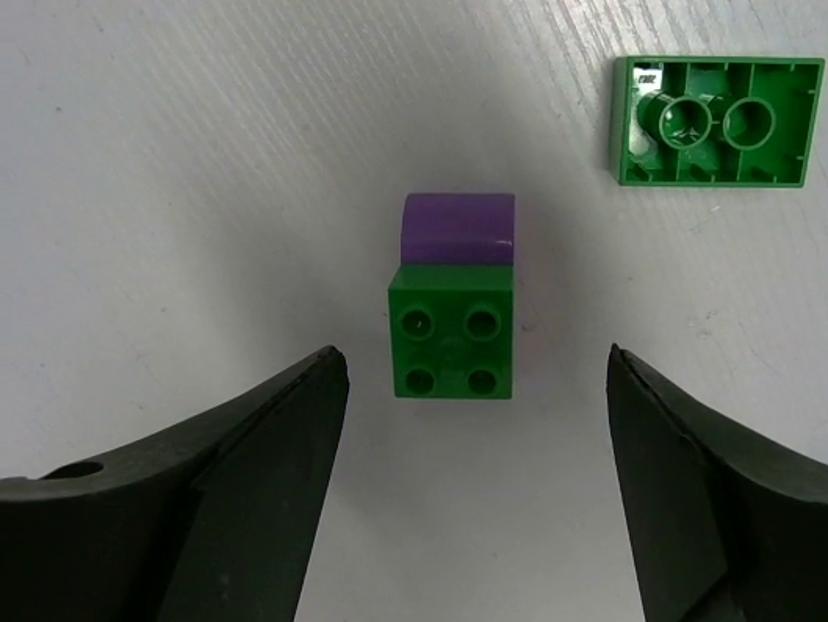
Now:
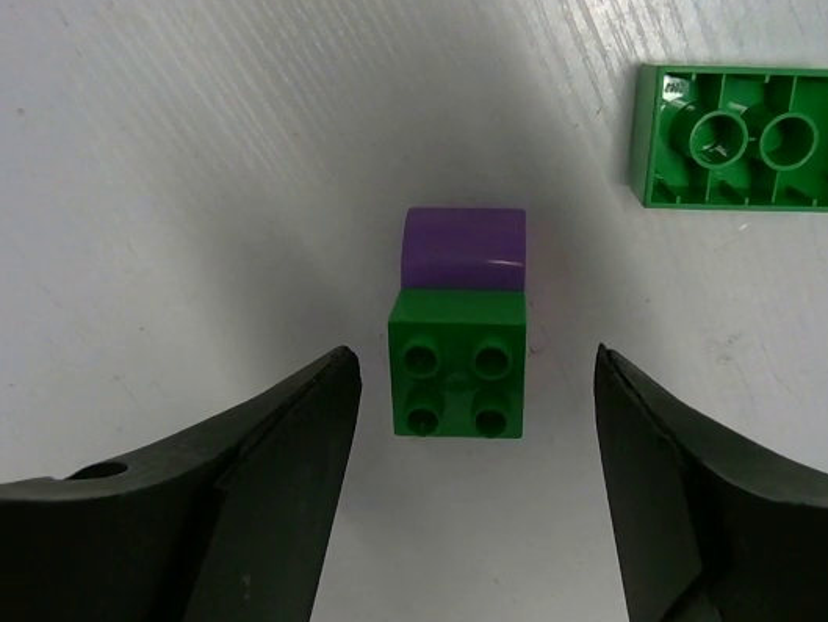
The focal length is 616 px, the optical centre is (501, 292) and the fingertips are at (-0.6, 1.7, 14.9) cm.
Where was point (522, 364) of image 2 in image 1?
[509, 327]
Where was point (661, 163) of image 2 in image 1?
[635, 146]
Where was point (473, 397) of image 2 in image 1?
[466, 357]
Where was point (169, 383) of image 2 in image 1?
[188, 363]
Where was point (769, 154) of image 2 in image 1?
[733, 136]
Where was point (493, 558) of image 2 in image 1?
[491, 526]
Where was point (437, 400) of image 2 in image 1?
[433, 361]
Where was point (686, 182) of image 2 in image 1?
[660, 165]
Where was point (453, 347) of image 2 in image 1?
[446, 311]
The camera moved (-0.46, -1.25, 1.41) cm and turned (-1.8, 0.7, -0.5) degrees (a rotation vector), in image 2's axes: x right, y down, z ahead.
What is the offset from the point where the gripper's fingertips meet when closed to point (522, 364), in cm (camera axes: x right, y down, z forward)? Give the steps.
In image 1: (509, 327)
Lens distortion: small
Without the rotation = (509, 327) rotated by (1.8, -0.7, 0.5) degrees = (501, 308)
Shift in y = 308 - 364 = -56 px
Pixels from centre = 308 - 292 = 16 px
Depth = (focal length × move down - pixels from centre × move ahead) / shift = (616 × (-1.25) - 16 × 1.41) / (-56) = (-770 - 22.56) / (-56) = -792.56 / (-56) = 14.2 cm
Right of the camera = (x - centre x) × depth / focal length = (522 - 501) × 14.2 / 616 = 0.5 cm
Down from the camera = (y - centre y) × depth / focal length = (364 - 292) × 14.2 / 616 = 1.7 cm
Offset = (right, down, depth) - fingertips = (0.5, 1.7, 14.2) - (-0.6, 1.7, 14.9) = (1.1, 0.0, -0.7) cm
If I closed now, would that point be between the fingertips? yes
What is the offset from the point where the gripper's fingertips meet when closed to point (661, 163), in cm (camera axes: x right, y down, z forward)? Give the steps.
In image 1: (635, 146)
Lens distortion: small
Without the rotation = (635, 146) rotated by (1.8, -0.7, 0.5) degrees = (630, 127)
Shift in y = 127 - 163 = -36 px
Pixels from centre = 127 - 292 = -165 px
Depth = (focal length × move down - pixels from centre × move ahead) / shift = (616 × (-1.25) - (-165) × 1.41) / (-36) = (-770 - (-232.65)) / (-36) = -537.35 / (-36) = 14.9 cm
Right of the camera = (x - centre x) × depth / focal length = (661 - 501) × 14.9 / 616 = 3.9 cm
Down from the camera = (y - centre y) × depth / focal length = (163 - 292) × 14.9 / 616 = -3.1 cm
Offset = (right, down, depth) - fingertips = (3.9, -3.1, 14.9) - (-0.6, 1.7, 14.9) = (4.5, -4.8, 0.0) cm
If I closed now, would that point be between the fingertips? no
